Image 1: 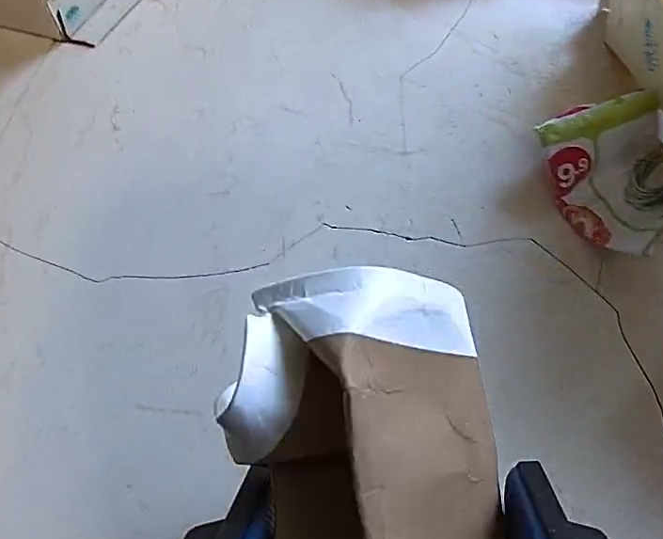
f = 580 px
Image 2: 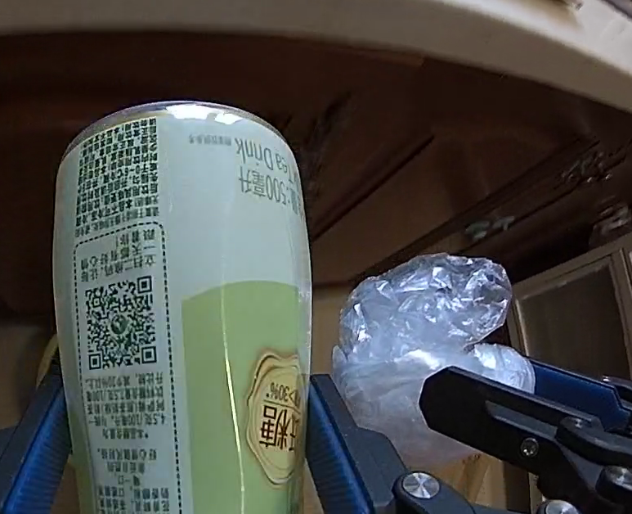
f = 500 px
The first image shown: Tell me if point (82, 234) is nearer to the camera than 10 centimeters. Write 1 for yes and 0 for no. 0
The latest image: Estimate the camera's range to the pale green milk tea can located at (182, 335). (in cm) 8.7 centimeters
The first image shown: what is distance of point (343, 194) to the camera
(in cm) 19.5 centimeters
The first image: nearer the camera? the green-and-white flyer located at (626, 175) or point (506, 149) The green-and-white flyer located at (626, 175)
